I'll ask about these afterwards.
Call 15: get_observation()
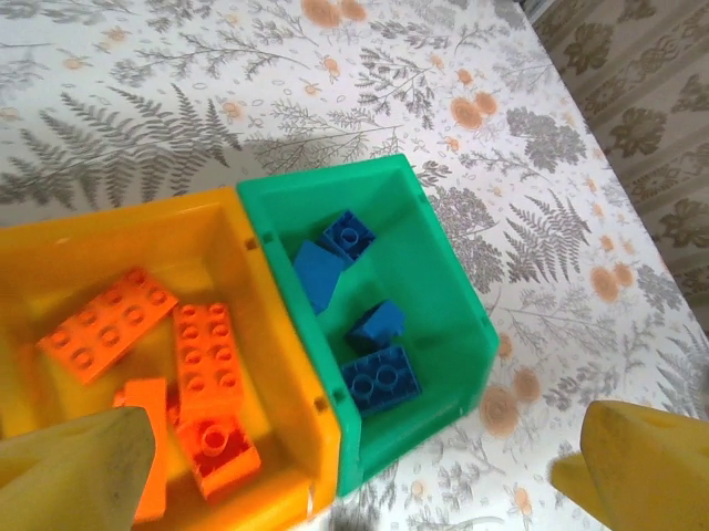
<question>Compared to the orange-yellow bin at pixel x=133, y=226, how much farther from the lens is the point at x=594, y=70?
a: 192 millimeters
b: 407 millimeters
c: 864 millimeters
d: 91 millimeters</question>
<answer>b</answer>
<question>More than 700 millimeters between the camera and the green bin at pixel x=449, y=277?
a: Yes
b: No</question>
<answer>b</answer>
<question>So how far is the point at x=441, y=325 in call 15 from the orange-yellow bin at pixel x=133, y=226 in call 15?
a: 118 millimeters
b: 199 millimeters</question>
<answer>b</answer>
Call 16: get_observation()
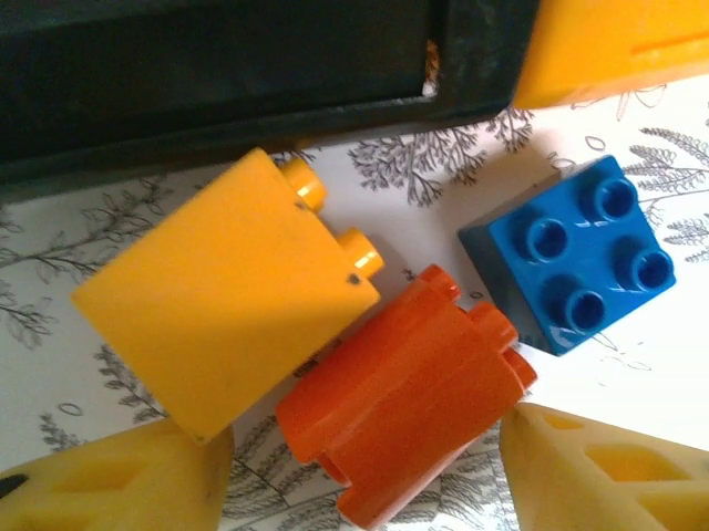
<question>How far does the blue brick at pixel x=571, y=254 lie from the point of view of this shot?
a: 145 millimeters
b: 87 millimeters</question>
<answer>b</answer>
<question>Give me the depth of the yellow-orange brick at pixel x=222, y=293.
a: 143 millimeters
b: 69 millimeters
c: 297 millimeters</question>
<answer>b</answer>
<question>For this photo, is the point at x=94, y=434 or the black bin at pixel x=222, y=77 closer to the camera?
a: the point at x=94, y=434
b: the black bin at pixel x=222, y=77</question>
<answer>b</answer>
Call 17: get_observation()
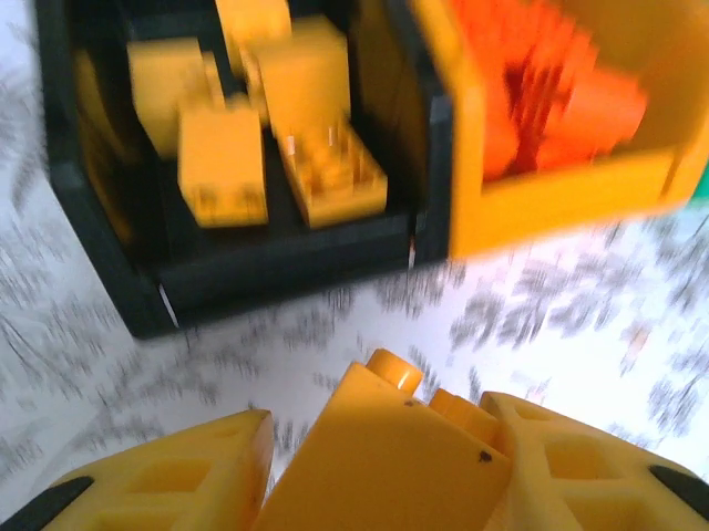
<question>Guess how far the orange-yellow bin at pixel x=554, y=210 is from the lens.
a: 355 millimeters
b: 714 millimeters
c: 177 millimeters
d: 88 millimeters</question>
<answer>c</answer>
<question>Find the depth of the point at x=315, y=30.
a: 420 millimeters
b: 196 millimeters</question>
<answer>b</answer>
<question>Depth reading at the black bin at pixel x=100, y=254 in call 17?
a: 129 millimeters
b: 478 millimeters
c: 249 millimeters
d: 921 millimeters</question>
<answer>a</answer>
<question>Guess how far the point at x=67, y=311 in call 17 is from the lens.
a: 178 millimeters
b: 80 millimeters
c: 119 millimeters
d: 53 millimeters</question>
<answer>a</answer>
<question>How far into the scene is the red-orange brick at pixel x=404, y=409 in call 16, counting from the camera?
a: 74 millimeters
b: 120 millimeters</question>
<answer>a</answer>
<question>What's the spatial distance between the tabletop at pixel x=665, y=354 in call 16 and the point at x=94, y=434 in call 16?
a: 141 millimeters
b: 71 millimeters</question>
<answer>a</answer>
